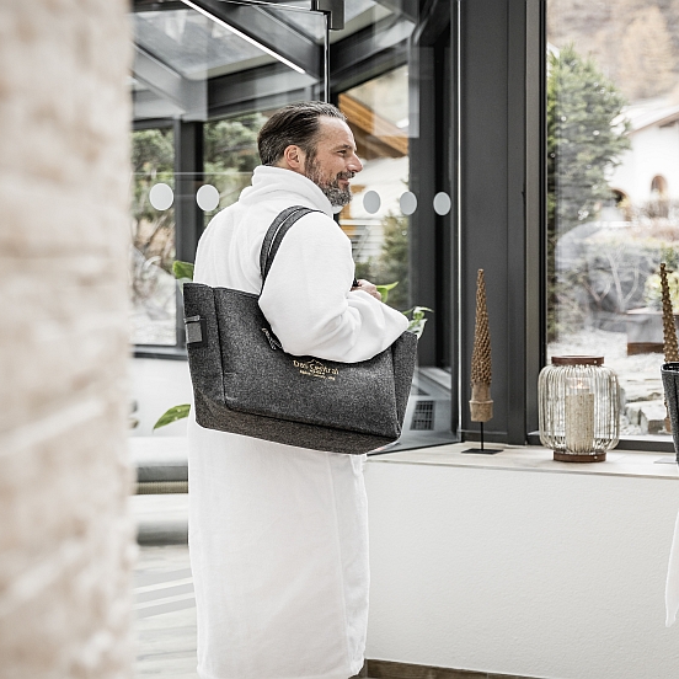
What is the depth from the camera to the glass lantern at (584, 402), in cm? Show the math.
Edges: (579, 355), (579, 462)
True size parallel to the image plane ≈ 32.9 cm
Apparent size = 462 − 355 = 107 px
Focal length ≈ 990 px
Depth = focal length × true size / apparent size = 990 × 32.9 / 107 = 304.4 cm
